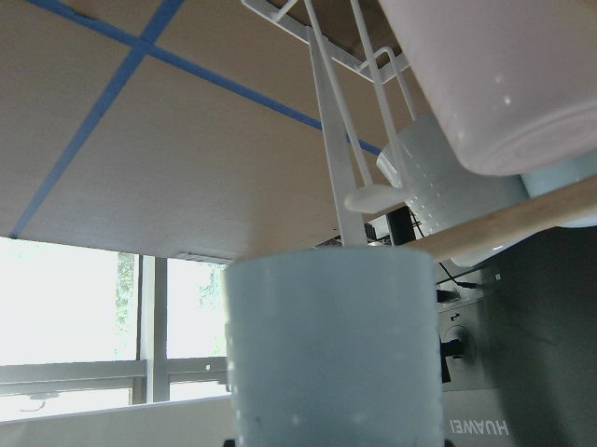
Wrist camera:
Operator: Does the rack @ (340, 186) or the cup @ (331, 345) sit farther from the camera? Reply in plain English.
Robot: As for the rack @ (340, 186) and the cup @ (331, 345), the farther away is the rack.
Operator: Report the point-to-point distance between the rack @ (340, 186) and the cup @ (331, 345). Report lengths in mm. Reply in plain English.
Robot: Taking depth into account, the rack @ (340, 186) and the cup @ (331, 345) are 156 mm apart.
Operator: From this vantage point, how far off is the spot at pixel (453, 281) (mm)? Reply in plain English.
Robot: Seen from the camera, the spot at pixel (453, 281) lies at a depth of 688 mm.
